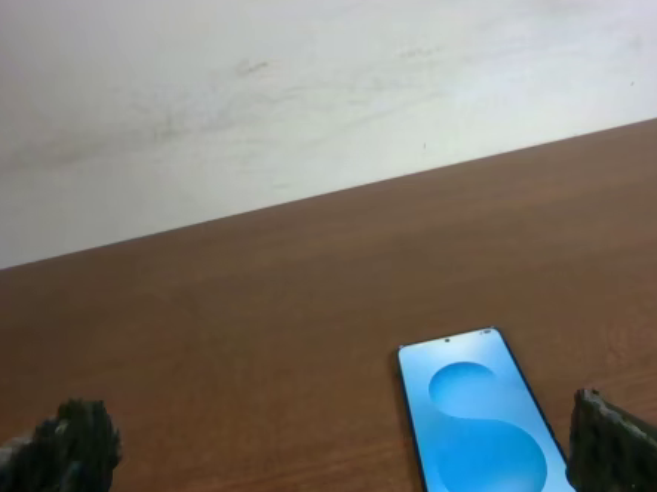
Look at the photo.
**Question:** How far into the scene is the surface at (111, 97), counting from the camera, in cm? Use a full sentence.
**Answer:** From where the picture was taken, the surface at (111, 97) is about 56.3 centimetres away.

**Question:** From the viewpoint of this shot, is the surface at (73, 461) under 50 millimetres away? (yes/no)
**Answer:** No

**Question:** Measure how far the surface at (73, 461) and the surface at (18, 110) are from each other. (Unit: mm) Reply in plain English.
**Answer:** Straight-line distance, the surface at (73, 461) to the surface at (18, 110): 608 millimetres.

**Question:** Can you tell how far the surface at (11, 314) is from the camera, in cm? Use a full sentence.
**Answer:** From where the picture was taken, the surface at (11, 314) is about 54.4 centimetres away.

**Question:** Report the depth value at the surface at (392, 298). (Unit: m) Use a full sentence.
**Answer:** The range from the camera to the surface at (392, 298) is 0.408 metres.

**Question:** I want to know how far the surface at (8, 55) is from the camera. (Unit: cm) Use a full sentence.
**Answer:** In camera coordinates, the surface at (8, 55) has a depth of 53.8 centimetres.

